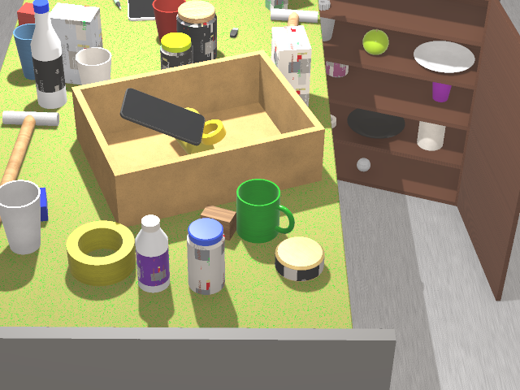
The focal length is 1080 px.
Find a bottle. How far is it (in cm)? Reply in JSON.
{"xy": [152, 256], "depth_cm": 176.9}
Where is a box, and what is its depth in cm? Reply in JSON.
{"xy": [292, 57], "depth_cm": 214.9}
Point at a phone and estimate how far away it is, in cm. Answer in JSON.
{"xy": [162, 116], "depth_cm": 201.2}
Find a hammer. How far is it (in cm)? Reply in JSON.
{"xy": [23, 137], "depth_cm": 211.9}
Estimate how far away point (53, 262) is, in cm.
187.4
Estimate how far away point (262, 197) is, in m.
1.952
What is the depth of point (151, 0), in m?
2.594
